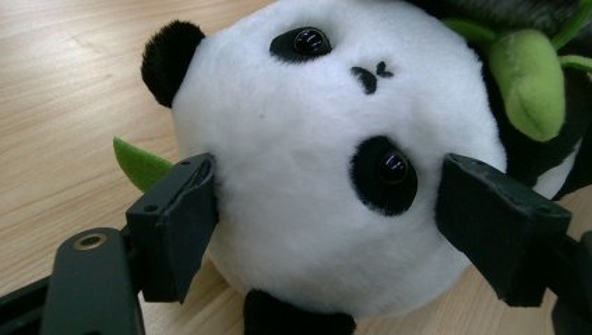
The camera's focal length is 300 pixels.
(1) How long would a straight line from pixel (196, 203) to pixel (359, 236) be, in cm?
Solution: 5.2 cm
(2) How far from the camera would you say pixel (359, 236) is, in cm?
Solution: 9.8 cm
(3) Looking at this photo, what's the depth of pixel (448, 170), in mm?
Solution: 86 mm
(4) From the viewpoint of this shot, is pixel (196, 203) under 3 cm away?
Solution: No
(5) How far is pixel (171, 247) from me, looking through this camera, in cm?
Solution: 6.6 cm
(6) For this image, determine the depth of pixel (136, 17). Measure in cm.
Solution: 24.8 cm
